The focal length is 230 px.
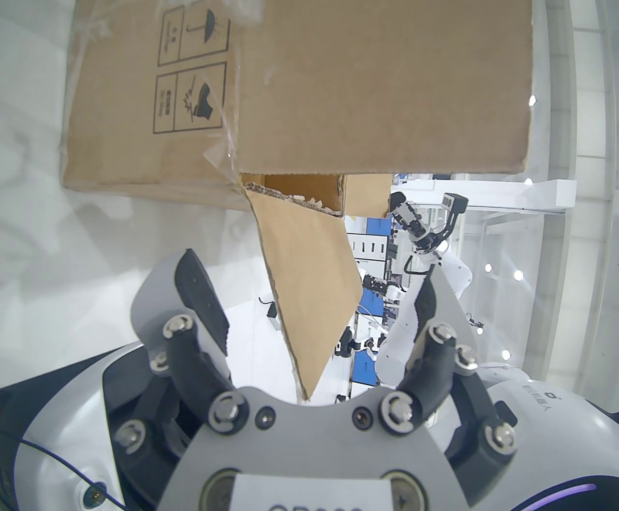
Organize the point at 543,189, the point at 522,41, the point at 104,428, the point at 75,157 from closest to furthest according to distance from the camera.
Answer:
the point at 522,41 → the point at 75,157 → the point at 104,428 → the point at 543,189

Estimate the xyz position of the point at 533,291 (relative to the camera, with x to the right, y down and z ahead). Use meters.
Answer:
(4.745, 0.784, 4.782)

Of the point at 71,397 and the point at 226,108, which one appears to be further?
the point at 71,397

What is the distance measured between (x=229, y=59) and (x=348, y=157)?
8.3 centimetres

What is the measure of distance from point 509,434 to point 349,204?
384 millimetres

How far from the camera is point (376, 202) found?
1.487ft

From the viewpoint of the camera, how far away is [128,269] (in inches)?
8.62

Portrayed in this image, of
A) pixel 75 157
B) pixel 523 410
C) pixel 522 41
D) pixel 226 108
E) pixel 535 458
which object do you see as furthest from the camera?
pixel 523 410

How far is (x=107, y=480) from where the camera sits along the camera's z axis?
403 millimetres

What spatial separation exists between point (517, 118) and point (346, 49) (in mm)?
72

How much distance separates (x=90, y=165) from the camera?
145mm

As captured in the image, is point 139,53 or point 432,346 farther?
point 139,53

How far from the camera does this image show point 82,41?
14.5 centimetres

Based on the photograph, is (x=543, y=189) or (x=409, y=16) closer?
(x=409, y=16)

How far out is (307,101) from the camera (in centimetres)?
10.1

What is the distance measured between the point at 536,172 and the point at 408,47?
619.1cm

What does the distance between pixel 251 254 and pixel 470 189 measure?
6.02 m

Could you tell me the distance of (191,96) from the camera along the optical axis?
12.0cm

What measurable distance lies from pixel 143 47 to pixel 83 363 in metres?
0.62

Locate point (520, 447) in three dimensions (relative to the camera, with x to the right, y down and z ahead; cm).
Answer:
(30.3, 28.4, 30.6)

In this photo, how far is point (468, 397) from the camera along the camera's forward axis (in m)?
0.07

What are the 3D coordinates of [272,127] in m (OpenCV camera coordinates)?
(-0.020, -0.060, 0.107)

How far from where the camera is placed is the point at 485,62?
0.249 ft
